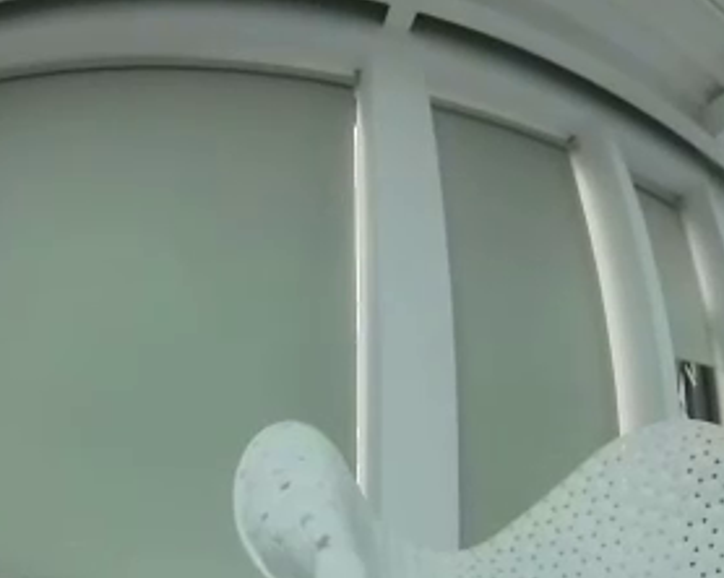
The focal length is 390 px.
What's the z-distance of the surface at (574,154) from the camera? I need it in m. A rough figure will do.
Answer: 1.87 m
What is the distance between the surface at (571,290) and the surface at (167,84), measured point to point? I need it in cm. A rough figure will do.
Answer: 170 cm
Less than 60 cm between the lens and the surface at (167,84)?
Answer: No
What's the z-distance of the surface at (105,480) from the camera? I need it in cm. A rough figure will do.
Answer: 78 cm
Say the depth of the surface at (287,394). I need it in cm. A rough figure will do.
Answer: 101 cm
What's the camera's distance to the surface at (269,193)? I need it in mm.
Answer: 1283 mm
